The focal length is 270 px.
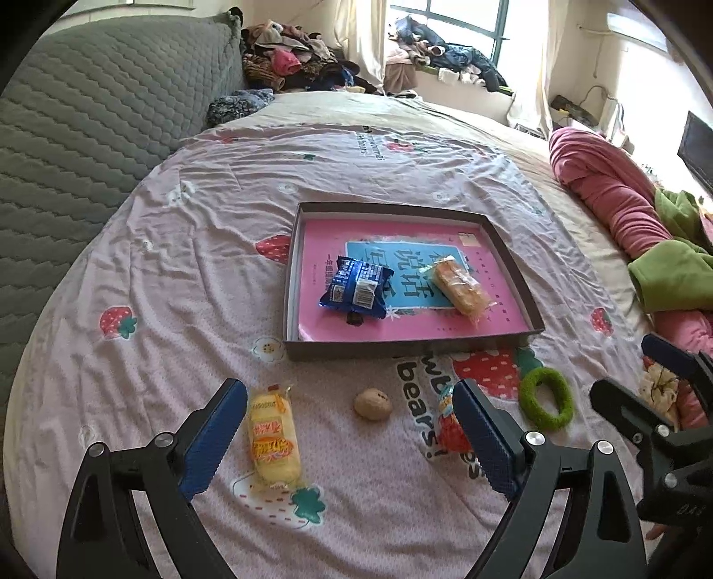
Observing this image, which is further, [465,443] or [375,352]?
[375,352]

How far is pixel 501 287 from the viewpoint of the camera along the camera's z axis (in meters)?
0.35

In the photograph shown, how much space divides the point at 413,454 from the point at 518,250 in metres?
0.38

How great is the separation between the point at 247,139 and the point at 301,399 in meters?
0.68

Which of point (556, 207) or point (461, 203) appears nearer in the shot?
point (461, 203)

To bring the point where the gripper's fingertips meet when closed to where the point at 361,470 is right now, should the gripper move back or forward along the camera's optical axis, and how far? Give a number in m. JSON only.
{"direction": "forward", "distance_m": 0.079}

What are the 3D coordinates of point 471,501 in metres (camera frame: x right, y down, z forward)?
(0.108, 0.178, 0.186)

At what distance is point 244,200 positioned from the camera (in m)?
0.43

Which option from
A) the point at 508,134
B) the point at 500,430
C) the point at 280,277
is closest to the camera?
the point at 500,430

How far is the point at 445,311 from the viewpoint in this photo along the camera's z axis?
321 millimetres

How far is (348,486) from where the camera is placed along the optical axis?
7.83 inches

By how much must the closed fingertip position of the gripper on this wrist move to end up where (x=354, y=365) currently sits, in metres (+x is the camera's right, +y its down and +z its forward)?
(0.003, 0.027, 0.148)

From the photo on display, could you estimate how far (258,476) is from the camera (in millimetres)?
195

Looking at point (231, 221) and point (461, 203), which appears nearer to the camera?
point (231, 221)

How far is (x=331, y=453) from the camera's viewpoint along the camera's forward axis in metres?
0.22

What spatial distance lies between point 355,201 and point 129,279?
0.38m

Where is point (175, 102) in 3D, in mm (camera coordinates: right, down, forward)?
(-597, -685, 592)

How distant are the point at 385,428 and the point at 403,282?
18.1cm

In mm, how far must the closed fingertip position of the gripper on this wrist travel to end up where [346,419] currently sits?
132

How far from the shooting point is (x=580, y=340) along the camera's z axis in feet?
0.99

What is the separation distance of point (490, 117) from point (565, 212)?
2478 millimetres

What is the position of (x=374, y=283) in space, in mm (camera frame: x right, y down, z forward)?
(24, -23, 302)

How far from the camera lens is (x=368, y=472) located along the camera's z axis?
0.21m

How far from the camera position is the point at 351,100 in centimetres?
104.9

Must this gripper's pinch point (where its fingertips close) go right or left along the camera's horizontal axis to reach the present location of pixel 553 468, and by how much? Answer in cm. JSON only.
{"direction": "right", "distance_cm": 5.7}

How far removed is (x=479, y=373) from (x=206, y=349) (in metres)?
0.30

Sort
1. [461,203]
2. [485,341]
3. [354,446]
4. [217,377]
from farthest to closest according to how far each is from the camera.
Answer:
[461,203], [485,341], [217,377], [354,446]
